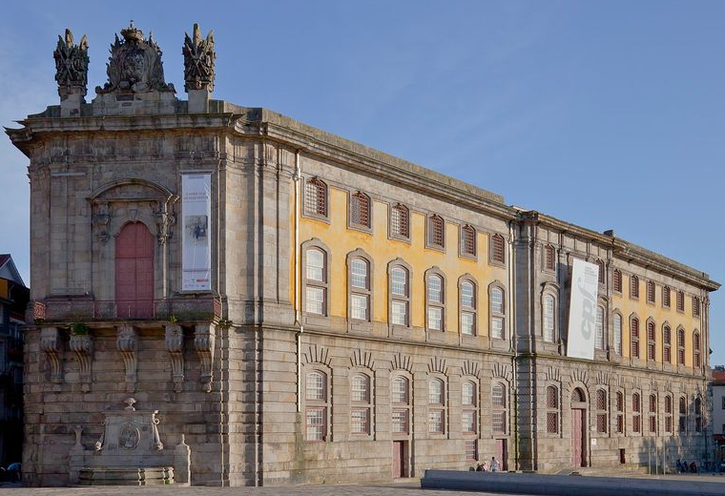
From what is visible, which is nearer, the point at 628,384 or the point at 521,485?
the point at 521,485

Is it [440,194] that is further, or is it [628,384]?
[628,384]

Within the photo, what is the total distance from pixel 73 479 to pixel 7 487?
3.24 metres

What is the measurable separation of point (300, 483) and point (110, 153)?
14092 millimetres

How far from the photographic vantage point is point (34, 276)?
4436cm

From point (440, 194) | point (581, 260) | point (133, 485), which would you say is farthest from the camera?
point (581, 260)

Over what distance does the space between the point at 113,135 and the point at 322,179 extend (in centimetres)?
868

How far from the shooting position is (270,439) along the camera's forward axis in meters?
44.4

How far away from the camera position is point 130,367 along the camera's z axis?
142 feet

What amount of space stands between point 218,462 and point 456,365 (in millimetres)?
17014

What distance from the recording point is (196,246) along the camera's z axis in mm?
43728

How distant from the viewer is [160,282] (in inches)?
1715

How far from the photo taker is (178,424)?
43.1 metres

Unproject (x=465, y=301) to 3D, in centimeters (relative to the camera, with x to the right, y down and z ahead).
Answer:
(491, 258, 5846)

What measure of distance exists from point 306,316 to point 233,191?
602 cm

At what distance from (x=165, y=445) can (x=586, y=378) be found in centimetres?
3154

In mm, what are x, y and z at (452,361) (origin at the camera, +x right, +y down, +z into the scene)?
(4181, 5243, 56675)

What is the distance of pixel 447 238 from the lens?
56994 millimetres

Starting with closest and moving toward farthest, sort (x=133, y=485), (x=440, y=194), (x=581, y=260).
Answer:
(x=133, y=485), (x=440, y=194), (x=581, y=260)

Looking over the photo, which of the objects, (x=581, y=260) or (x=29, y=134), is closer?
(x=29, y=134)

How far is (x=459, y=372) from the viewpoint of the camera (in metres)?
57.2

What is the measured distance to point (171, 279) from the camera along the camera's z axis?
43697mm

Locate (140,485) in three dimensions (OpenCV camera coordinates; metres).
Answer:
(-7.50, 8.05, 41.35)
